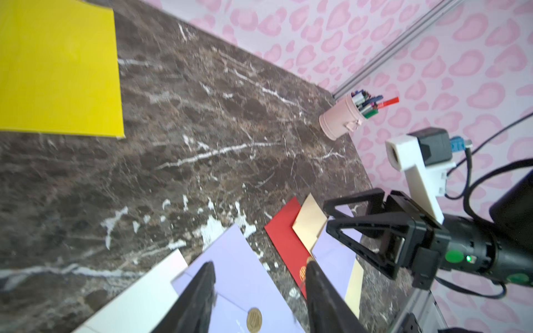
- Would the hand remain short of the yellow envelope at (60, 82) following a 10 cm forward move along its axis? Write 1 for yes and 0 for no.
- 1
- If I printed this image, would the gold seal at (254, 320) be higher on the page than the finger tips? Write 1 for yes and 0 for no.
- 0
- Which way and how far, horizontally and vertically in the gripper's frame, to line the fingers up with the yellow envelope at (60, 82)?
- 23.9 cm left / 7.1 cm up
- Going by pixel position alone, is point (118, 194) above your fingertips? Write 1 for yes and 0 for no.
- 1
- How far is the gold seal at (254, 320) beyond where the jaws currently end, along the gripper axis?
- 7.4 cm
